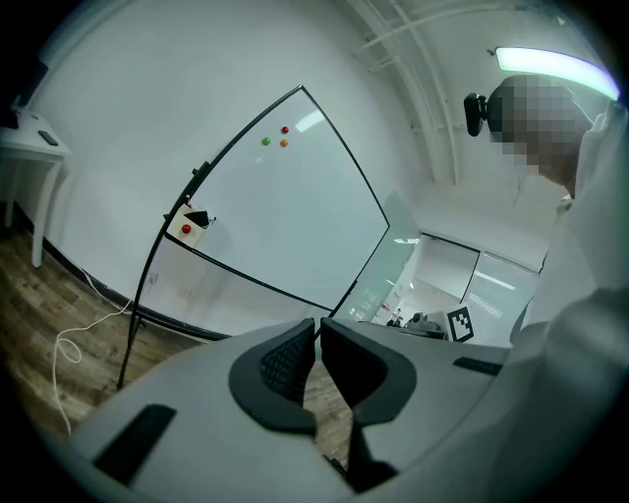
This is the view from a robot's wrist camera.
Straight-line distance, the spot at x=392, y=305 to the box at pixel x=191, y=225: 95 in.
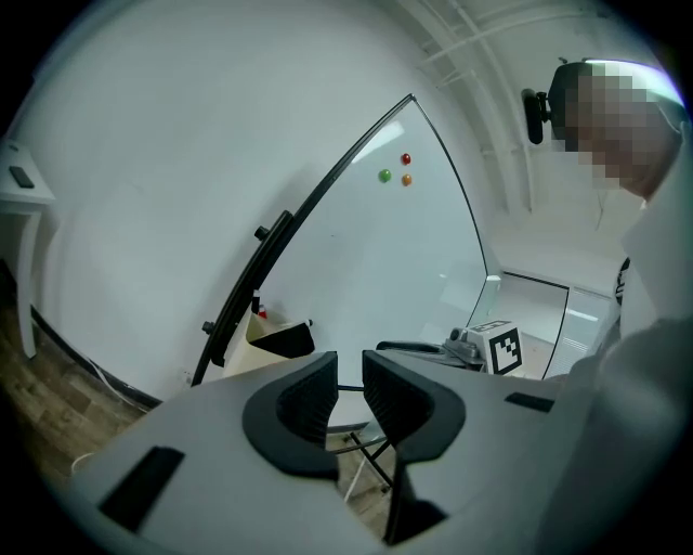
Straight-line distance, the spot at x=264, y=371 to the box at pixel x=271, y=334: 6 in.
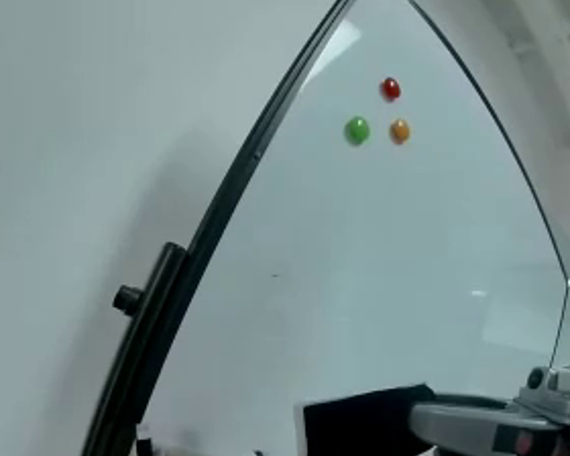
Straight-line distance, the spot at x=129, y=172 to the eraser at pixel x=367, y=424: 10 in.
